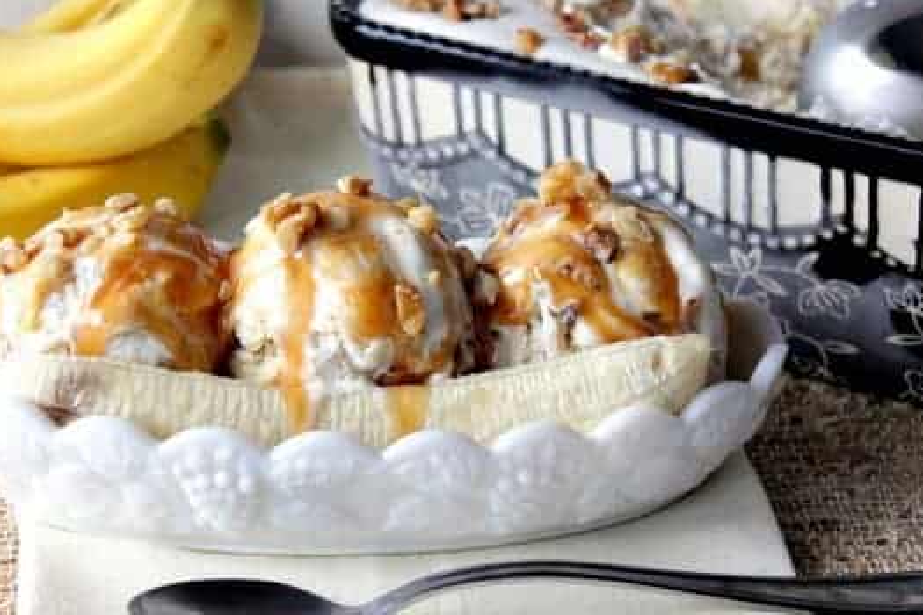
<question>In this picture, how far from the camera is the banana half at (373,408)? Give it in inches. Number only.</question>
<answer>27</answer>
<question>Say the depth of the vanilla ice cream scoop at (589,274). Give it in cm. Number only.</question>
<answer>71</answer>
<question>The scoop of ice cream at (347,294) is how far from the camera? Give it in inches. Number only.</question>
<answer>27</answer>
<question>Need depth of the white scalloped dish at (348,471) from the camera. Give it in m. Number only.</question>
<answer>0.68</answer>
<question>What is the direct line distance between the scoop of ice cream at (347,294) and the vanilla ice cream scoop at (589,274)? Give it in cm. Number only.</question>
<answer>6</answer>
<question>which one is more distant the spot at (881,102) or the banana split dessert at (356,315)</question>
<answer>spot at (881,102)</answer>
